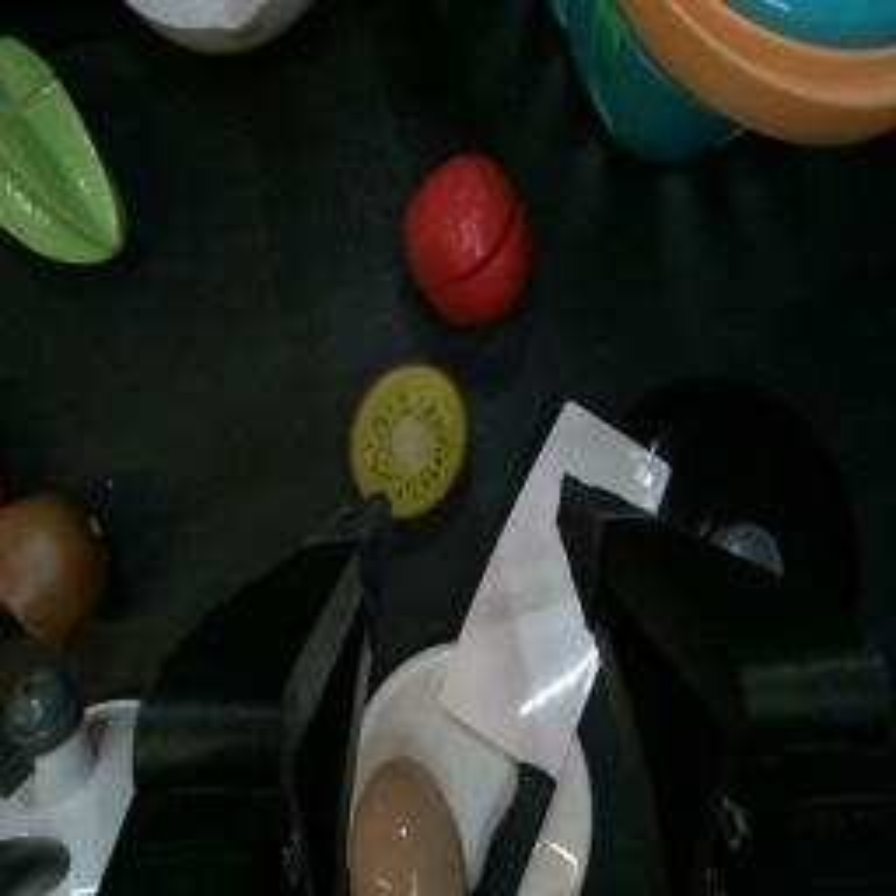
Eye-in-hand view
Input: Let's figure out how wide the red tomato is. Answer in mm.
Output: Around 57 mm
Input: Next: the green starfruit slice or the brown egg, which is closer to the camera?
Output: The brown egg
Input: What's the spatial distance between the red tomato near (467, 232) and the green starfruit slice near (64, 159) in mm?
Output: Around 190 mm
